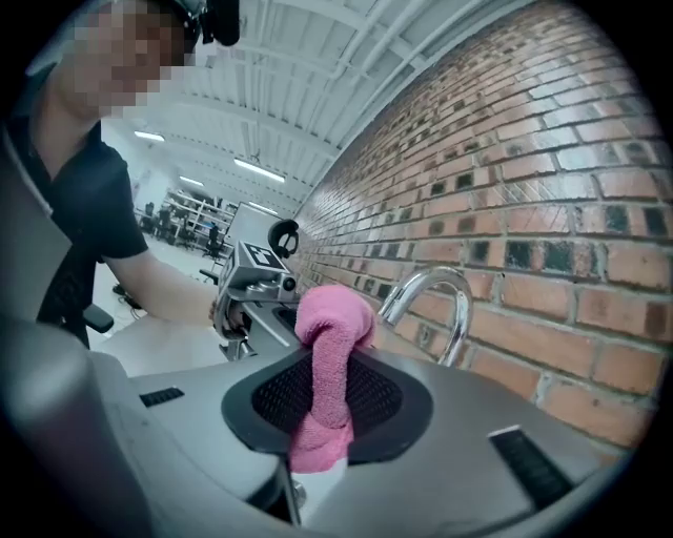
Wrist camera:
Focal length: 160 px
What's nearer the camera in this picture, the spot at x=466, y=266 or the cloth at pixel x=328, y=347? cloth at pixel x=328, y=347
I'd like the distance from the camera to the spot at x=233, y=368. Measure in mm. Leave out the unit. 60
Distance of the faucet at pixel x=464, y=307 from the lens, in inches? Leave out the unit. 6.3
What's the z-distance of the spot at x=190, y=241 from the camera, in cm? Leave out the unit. 330.7
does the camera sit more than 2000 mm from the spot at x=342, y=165 Nope.
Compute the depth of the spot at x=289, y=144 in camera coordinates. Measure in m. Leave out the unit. 2.191
